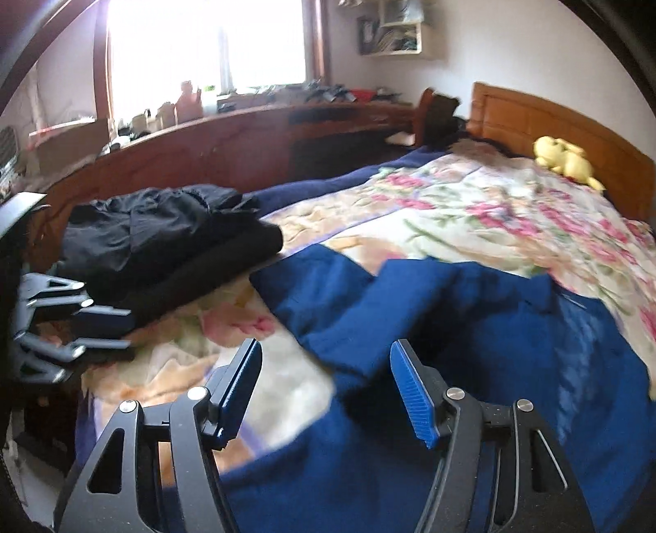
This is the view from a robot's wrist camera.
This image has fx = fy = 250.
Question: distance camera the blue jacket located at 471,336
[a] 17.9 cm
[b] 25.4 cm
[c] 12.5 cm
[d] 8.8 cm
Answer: b

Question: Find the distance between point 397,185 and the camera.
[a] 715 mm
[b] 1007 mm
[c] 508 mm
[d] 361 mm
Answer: a

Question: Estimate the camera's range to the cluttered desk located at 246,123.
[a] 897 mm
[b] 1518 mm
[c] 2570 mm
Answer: a

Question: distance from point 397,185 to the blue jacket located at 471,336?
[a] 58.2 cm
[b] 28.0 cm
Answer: a

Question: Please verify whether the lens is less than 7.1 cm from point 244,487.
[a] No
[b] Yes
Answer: a

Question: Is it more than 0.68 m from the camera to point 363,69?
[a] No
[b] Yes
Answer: b

